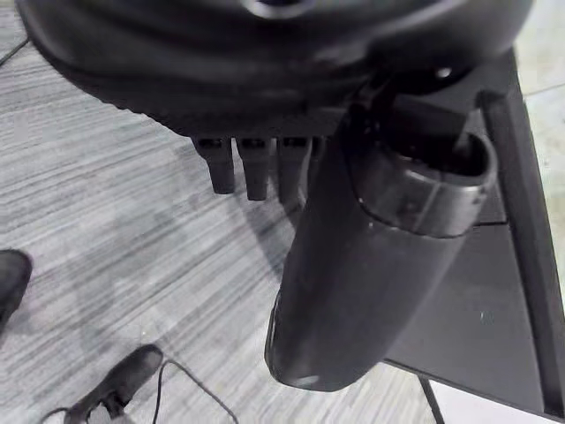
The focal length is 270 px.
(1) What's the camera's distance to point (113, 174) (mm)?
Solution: ~576 mm
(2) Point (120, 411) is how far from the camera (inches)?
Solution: ~20.5 in
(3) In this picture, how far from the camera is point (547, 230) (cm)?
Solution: ~35.2 cm
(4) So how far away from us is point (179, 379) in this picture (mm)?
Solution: ~634 mm
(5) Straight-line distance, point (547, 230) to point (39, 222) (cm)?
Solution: ~82.4 cm
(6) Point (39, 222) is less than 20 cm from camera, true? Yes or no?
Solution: no
